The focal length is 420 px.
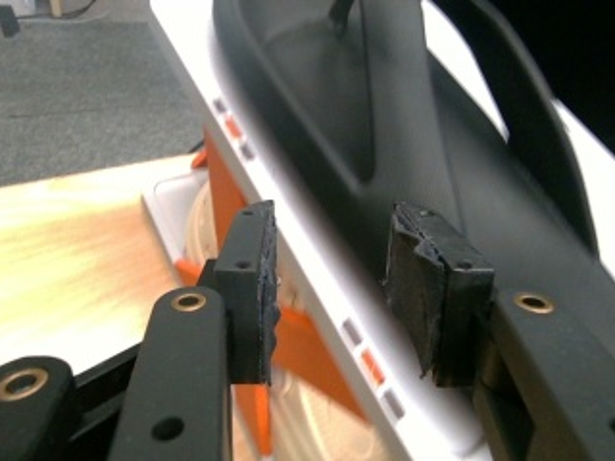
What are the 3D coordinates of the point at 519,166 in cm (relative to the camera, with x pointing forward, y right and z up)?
(21.4, 10.7, 3.3)

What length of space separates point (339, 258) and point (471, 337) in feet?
0.261

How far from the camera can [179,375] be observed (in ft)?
0.181

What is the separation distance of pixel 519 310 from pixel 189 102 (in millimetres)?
1361

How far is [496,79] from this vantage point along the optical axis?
206mm

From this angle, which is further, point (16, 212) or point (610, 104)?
point (610, 104)

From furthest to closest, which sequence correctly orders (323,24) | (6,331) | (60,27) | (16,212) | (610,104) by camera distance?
(60,27) > (610,104) > (16,212) > (6,331) > (323,24)

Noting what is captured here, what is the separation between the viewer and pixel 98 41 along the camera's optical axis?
1289mm

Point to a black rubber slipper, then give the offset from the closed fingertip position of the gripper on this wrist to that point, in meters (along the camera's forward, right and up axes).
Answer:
(421,145), offset (0.040, 0.035, 0.033)

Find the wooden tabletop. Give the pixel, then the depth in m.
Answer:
(8, 260), 0.277 m

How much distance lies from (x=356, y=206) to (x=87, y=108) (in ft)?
4.021

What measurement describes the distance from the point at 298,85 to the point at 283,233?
71 millimetres

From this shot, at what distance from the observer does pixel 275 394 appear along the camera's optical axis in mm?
239

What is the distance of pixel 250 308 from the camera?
0.078 metres

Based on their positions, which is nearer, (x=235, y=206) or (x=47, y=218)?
(x=235, y=206)

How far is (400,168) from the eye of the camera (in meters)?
0.149

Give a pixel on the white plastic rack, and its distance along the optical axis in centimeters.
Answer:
(321,296), 14.8 centimeters

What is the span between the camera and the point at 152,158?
1138mm

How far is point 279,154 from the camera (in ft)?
0.566

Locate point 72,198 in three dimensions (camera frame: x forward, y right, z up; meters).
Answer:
(0.315, -0.183, 0.025)
